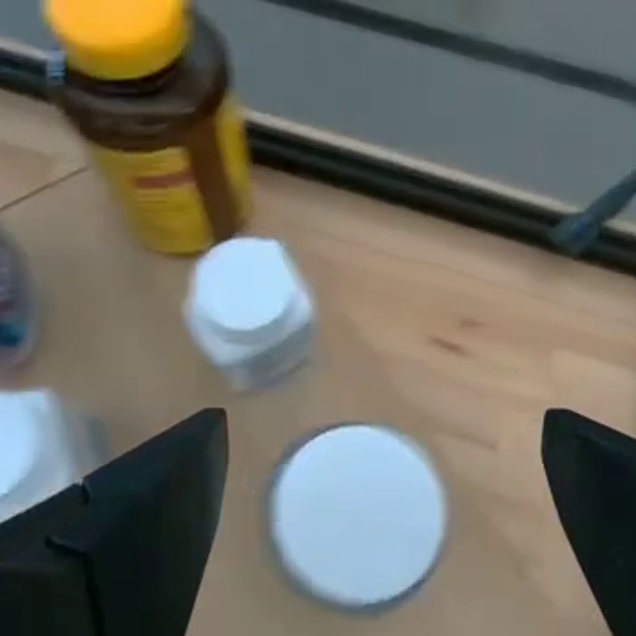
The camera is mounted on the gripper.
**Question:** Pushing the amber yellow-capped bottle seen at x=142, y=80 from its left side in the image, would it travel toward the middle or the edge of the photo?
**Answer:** the middle

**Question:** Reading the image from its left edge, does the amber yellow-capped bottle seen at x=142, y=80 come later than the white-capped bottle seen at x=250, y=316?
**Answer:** no

